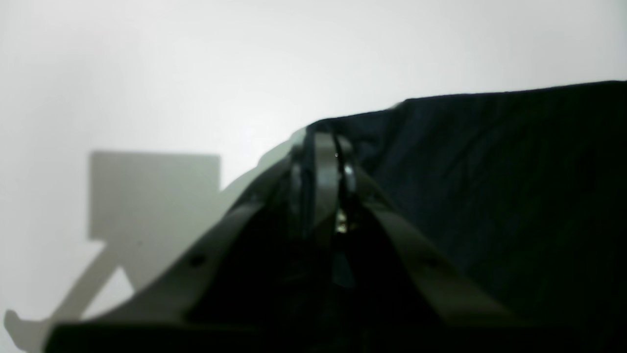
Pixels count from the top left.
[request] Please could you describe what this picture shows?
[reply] The picture shows a blurry, dark gripper in front of a dark, rumpled cloth on a plain, light surface, with a grey shadow on the left.
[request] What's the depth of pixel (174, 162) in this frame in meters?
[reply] 0.116 m
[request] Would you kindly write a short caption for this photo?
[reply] A robot gripper reaches a dark piece of fabric on a pale surface.
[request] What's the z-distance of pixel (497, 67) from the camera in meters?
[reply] 0.155 m
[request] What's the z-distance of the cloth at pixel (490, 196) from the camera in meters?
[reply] 0.157 m
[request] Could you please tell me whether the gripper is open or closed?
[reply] It looks closed.
